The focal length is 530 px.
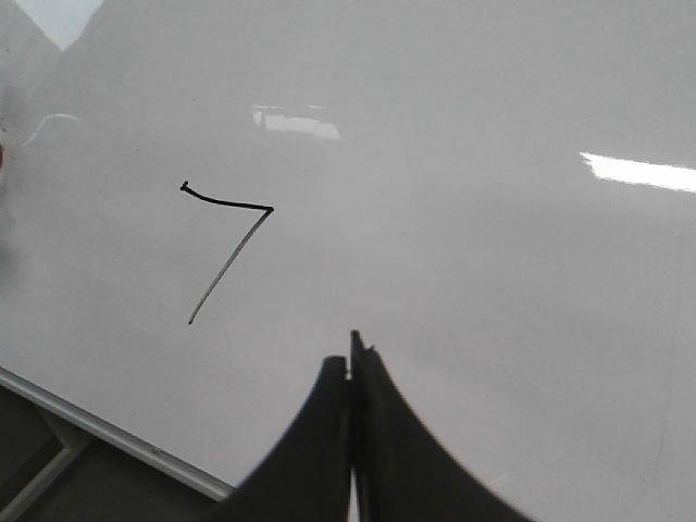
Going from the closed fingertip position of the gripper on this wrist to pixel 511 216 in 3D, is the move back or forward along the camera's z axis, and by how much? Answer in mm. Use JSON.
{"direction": "forward", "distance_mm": 210}

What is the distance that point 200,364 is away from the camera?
0.445 m

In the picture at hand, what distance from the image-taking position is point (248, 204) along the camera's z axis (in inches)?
16.21

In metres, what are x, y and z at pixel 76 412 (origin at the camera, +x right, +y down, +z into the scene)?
(-0.257, 0.158, 0.519)

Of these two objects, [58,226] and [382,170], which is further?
[58,226]

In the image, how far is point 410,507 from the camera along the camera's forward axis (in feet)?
0.206

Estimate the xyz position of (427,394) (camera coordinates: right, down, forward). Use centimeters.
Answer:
(5.6, 9.8, 35.9)

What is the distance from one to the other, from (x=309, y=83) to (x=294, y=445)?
33.7 cm

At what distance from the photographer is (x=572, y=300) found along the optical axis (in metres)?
0.315

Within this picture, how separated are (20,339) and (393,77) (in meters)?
0.457

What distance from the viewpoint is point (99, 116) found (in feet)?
1.550

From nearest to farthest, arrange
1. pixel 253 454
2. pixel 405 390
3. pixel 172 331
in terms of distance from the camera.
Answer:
pixel 405 390, pixel 253 454, pixel 172 331

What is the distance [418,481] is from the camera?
69 mm

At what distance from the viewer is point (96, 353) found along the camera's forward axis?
1.641 ft

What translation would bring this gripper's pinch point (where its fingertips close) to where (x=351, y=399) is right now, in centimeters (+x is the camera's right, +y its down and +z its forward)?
(-0.2, -0.6, -2.5)

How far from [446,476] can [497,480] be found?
12.15 inches

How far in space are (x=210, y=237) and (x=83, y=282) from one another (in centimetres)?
15.5

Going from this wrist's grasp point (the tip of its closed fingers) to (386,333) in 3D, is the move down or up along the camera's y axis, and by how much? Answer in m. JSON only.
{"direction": "down", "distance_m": 0.027}

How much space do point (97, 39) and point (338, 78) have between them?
0.238m

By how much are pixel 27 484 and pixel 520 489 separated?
3.658ft

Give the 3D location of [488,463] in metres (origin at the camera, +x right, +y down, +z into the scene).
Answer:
(0.092, 0.137, 0.344)

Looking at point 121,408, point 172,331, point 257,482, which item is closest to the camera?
point 257,482

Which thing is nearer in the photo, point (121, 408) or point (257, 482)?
point (257, 482)

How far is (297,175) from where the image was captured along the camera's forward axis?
0.393 m

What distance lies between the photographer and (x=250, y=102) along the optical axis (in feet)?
1.328

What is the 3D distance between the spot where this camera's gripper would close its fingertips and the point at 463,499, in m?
0.053

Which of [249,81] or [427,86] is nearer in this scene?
[427,86]
